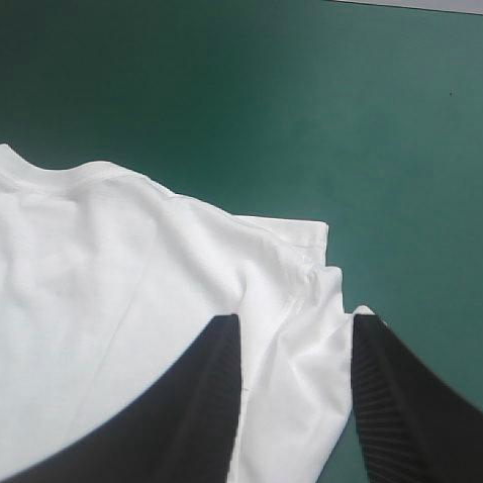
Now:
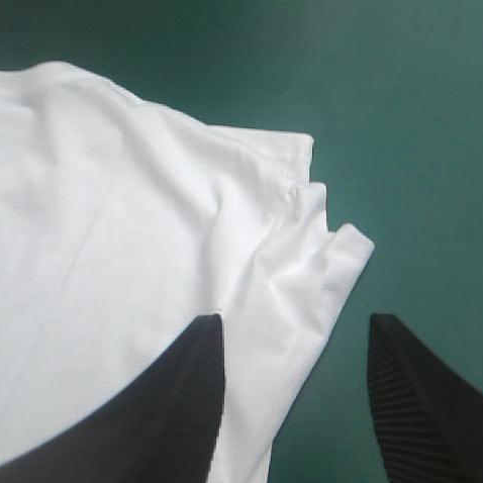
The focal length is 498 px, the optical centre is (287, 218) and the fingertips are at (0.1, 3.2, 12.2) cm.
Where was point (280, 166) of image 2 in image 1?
[299, 251]
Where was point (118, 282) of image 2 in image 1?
[151, 363]
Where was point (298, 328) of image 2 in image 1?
[319, 408]
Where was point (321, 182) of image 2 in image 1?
[337, 266]
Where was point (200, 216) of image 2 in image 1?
[226, 299]
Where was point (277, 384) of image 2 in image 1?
[301, 464]
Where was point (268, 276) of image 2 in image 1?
[290, 356]
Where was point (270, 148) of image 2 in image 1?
[289, 235]
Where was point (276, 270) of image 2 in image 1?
[297, 350]
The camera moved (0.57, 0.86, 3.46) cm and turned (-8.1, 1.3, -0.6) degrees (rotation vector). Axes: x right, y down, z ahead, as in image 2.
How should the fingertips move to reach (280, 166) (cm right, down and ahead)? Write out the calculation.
In image 1: (299, 251)
Lens distortion: small
With the camera's turn undone = (299, 251) rotated by (8.1, -1.3, 0.6) degrees = (288, 181)
Disparity in y = 181 − 166 = 15 px
Pixels from centre = 181 − 218 = -37 px
Depth = (focal length × move down − pixels from centre × move ahead) ÷ disparity = (498 × 0.86 − (-37) × 3.46) ÷ 15 = (428.28 − (-128.02)) ÷ 15 = 556.3 ÷ 15 = 37.1 cm
Right of the camera = (x − centre x) × depth ÷ focal length = (280 − 287) × 37.1 ÷ 498 = -0.5 cm
Down from the camera = (y − centre y) × depth ÷ focal length = (166 − 218) × 37.1 ÷ 498 = -3.9 cm
From the fingertips = (right, down, depth) − fingertips = (-0.5, -3.9, 37.1) − (0.1, 3.2, 12.2) = (-0.6, -7.1, 24.9) cm
Would the fingertips close on that exact spot? no
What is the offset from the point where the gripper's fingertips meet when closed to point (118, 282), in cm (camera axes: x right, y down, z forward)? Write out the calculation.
In image 1: (151, 363)
Lens distortion: small
With the camera's turn undone = (151, 363) rotated by (8.1, -1.3, 0.6) degrees = (142, 288)
Disparity in x = 142 − 118 = 24 px
Pixels from centre = 142 − 287 = -145 px
Depth = (focal length × move right − pixels from centre × move ahead) ÷ disparity = (498 × 0.57 − (-145) × 3.46) ÷ 24 = (283.86 − (-501.7)) ÷ 24 = 785.56 ÷ 24 = 32.7 cm
Right of the camera = (x − centre x) × depth ÷ focal length = (118 − 287) × 32.7 ÷ 498 = -11.1 cm
Down from the camera = (y − centre y) × depth ÷ focal length = (282 − 218) × 32.7 ÷ 498 = 4.2 cm
From the fingertips = (right, down, depth) − fingertips = (-11.1, 4.2, 32.7) − (0.1, 3.2, 12.2) = (-11.2, 1.0, 20.5) cm
Would the fingertips close on that exact spot? no
